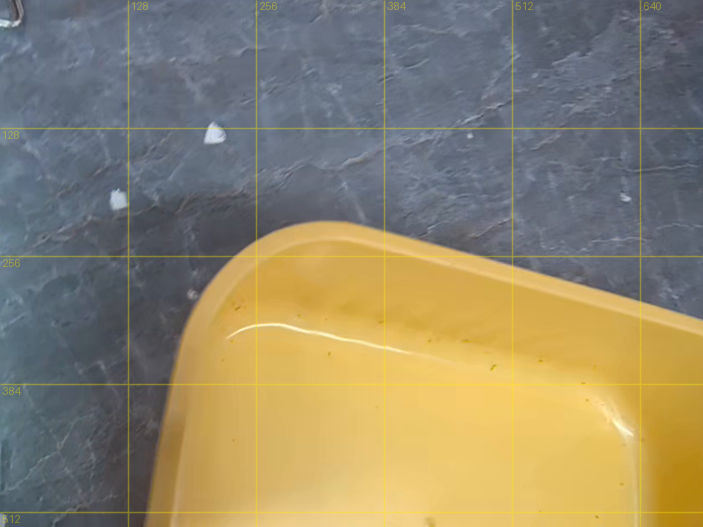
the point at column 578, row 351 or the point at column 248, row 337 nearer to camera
point at column 248, row 337
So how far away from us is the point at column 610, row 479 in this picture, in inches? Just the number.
11.2
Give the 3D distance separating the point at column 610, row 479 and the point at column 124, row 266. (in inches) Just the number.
9.3
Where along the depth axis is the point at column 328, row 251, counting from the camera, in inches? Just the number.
7.1
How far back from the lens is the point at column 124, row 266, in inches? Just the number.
8.0
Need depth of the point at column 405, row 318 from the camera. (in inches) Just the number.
9.2
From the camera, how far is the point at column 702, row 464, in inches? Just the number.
10.6
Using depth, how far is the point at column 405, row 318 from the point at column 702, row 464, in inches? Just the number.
5.6
